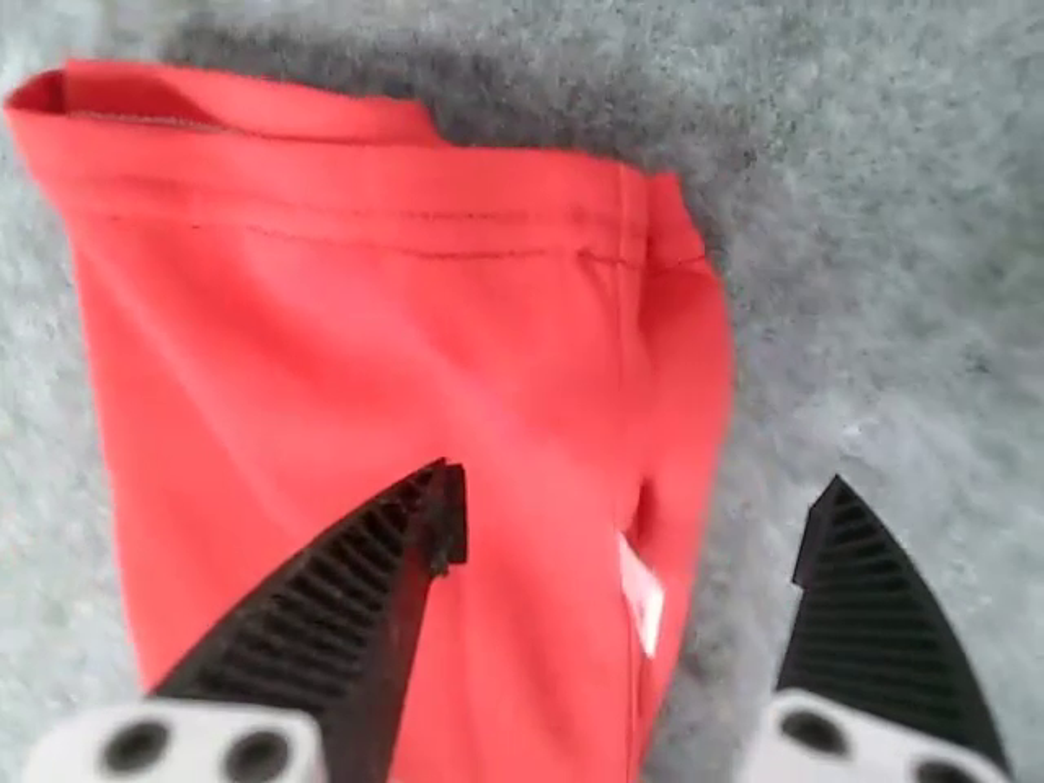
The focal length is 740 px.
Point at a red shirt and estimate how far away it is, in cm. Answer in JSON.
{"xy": [377, 327], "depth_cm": 17.0}
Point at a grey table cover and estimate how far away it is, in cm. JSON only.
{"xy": [914, 245], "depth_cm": 13.8}
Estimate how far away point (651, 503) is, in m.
0.173
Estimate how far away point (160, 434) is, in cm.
17.9
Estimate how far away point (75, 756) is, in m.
0.070
